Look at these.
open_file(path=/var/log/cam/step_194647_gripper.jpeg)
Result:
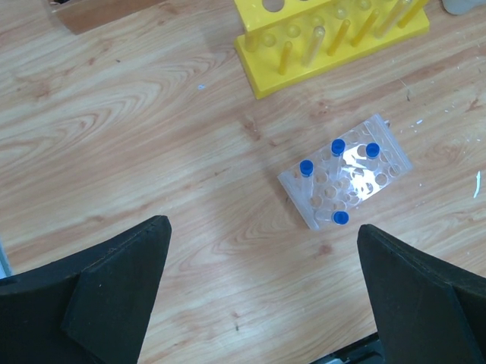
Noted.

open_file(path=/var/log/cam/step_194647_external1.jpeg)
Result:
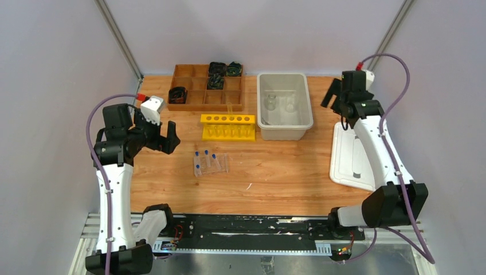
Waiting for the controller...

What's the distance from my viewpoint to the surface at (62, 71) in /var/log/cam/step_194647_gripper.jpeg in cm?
40.7 cm.

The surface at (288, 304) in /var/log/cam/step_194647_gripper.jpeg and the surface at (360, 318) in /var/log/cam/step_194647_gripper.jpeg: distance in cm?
8.8 cm.

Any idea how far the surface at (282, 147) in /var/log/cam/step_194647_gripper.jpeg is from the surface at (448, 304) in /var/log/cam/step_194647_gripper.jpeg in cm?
33.2 cm.

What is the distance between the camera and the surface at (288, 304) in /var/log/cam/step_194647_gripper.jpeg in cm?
38.4 cm.

